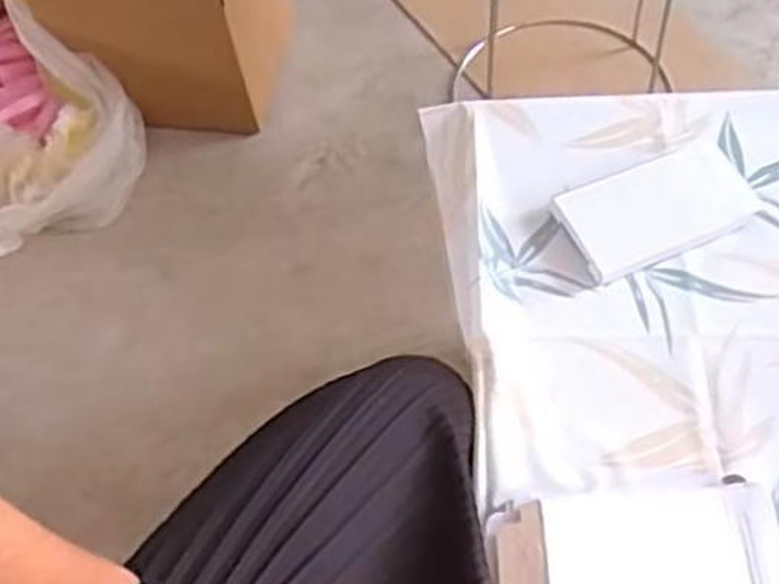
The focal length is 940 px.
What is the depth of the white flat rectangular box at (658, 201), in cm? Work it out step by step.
Opposite edges: (572, 241), (740, 174)
True size ~ 15.4 cm
Size in the image = sqrt((740 - 572)**2 + (241 - 174)**2) = 181 px
Depth = focal length * true size / size in the image = 940 * 15.4 / 181 = 80.0 cm
